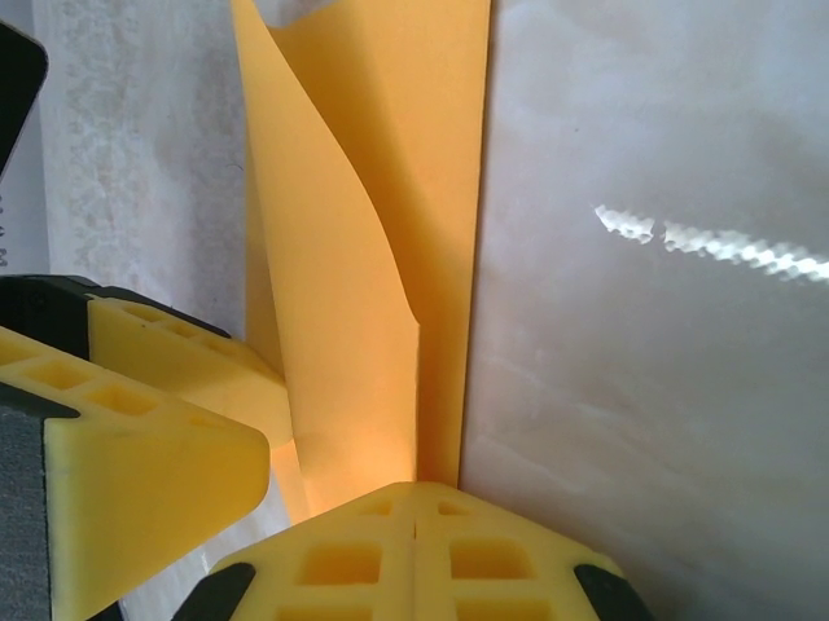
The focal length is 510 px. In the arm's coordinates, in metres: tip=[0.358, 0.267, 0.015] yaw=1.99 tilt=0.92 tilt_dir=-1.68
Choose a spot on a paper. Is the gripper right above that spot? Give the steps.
Paper: pixel (364, 93)
Going straight down, the gripper lands at: (440, 499)
Offset right in the image ≈ -0.014 m
Offset up in the image ≈ 0.080 m
Image right, in the arm's axes = (cos(yaw), sin(yaw)) = (cos(1.99), sin(1.99)) = (-0.407, 0.913)
Image up, in the arm's axes = (-sin(yaw), cos(yaw)) = (-0.913, -0.407)
Move = offset right × image right + offset up × image up = -0.014 × (-0.407, 0.913) + 0.080 × (-0.913, -0.407) = (-0.067, -0.045) m
Target = tip + move = (0.358, 0.267) + (-0.067, -0.045) = (0.291, 0.222) m
Length of the move = √((-0.067)² + (-0.045)²) = 0.081 m
Lined up (within 0.02 m)? 0.081 ≥ 0.02, so no
